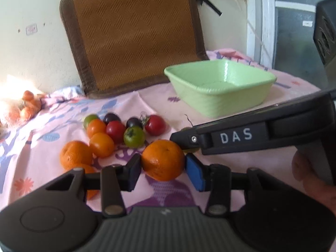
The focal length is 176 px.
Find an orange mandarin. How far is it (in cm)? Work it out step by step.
Position in the image: (163, 159)
Edge pixels: (141, 160), (184, 160)
Span in the image = 184 - 141 = 43 px
Physical span ≈ 3.6 cm
Distance = focal length · physical span / span in the image = 176 · 3.6 / 43 = 14.7 cm
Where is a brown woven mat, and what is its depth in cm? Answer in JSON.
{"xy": [131, 30], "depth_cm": 42.5}
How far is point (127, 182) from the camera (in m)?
0.10
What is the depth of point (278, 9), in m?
0.45
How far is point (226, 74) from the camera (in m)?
0.39
